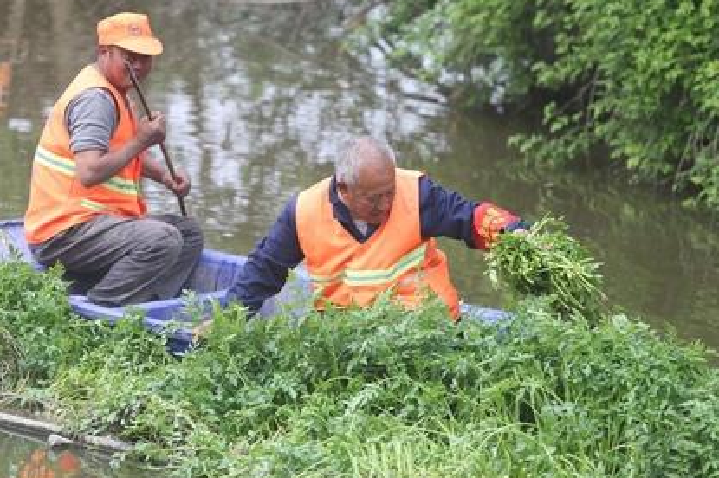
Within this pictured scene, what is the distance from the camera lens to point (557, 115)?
28.9 meters

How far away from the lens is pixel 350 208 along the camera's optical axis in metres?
14.6

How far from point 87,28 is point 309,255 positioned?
914 inches

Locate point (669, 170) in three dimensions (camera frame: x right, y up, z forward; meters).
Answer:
(2.66, 0.59, 26.28)

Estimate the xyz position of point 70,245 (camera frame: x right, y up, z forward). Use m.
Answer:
(-1.54, -0.03, 16.38)

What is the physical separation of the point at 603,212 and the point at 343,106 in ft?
22.5

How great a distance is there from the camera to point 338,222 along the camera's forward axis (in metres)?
14.7

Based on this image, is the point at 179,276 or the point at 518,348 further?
the point at 179,276

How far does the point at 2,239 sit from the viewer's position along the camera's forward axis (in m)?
17.4

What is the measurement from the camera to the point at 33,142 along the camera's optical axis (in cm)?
2675

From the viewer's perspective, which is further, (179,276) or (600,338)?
(179,276)

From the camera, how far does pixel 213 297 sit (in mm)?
15236

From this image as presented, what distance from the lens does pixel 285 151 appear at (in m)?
27.7

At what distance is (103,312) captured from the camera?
15.5 m

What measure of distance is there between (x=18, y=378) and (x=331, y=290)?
1657 mm

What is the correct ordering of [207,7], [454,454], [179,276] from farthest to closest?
[207,7] → [179,276] → [454,454]

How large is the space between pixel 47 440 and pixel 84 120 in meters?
2.29

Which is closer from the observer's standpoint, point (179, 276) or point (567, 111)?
point (179, 276)

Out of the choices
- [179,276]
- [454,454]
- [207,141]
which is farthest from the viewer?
[207,141]

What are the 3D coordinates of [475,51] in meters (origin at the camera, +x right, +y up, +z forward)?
(1.14, 1.84, 30.09)

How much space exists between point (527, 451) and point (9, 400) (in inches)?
129

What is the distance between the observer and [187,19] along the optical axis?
3957cm

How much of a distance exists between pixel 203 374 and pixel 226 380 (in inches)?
4.3
